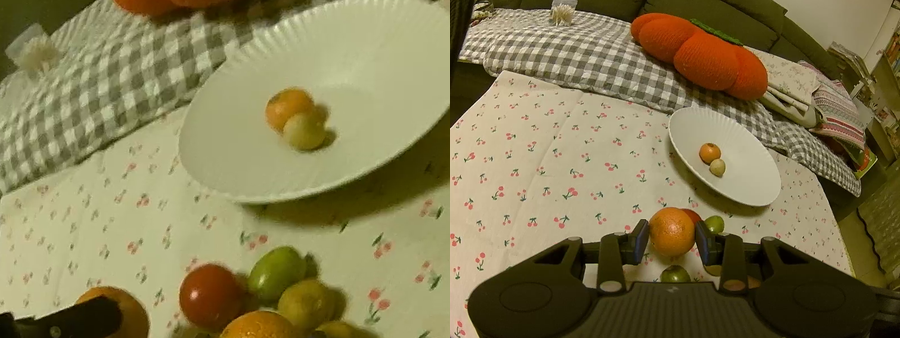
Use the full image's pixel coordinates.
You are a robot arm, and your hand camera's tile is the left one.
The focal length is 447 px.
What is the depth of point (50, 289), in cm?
36.9
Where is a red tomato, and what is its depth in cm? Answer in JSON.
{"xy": [210, 292], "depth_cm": 23.7}
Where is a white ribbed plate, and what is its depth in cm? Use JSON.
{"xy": [378, 55], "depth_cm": 30.4}
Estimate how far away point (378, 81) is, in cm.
29.9
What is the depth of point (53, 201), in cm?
46.7
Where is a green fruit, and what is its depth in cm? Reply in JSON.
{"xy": [278, 270], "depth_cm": 23.3}
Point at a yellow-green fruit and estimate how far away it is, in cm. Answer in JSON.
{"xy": [308, 299], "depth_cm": 21.3}
